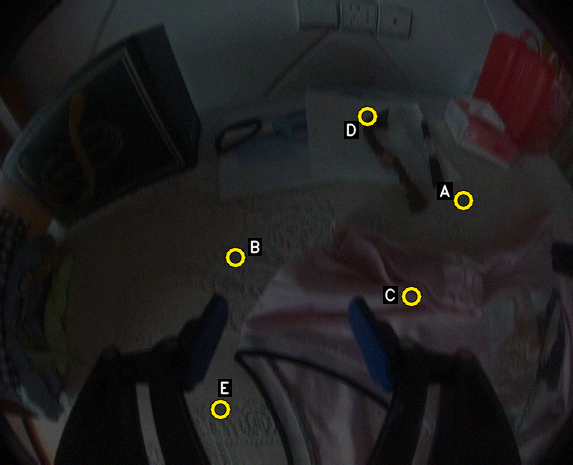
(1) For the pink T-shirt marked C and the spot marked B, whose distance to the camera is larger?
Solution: The spot marked B, it's more distant.
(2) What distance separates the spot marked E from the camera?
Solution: Depth: 13.1 cm.
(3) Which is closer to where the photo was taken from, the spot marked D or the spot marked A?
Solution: The spot marked A, by the look of it.
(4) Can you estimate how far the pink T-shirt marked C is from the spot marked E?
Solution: The distance is about 17.2 cm.
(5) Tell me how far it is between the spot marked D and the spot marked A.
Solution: Around 16.3 cm.
